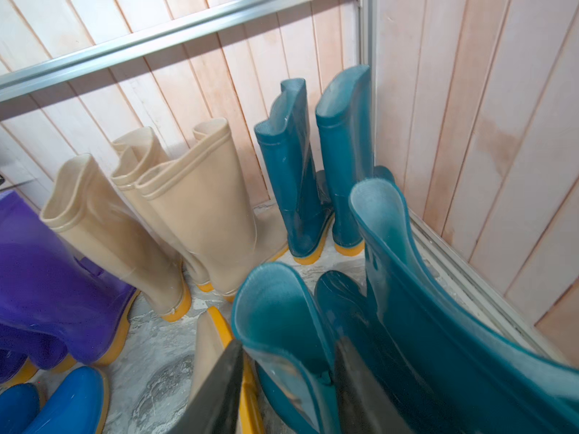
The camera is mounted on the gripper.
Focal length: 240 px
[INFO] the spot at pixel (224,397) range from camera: 6.9 centimetres
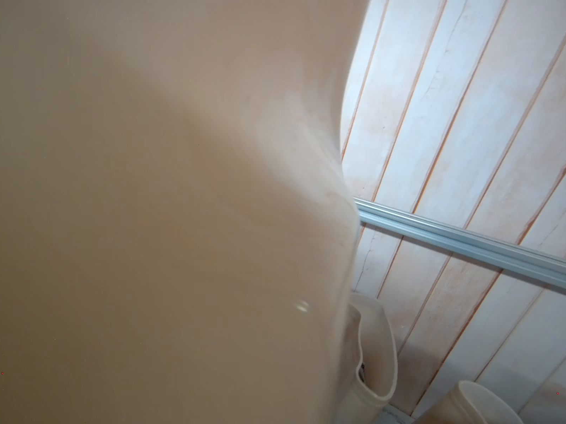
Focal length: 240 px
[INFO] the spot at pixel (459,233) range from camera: 42.2 centimetres
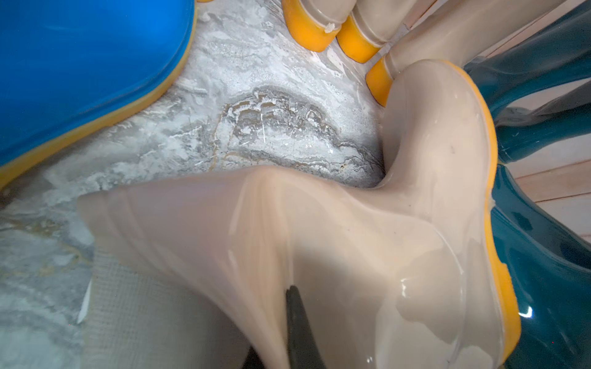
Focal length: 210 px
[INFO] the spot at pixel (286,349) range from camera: 6.4 centimetres
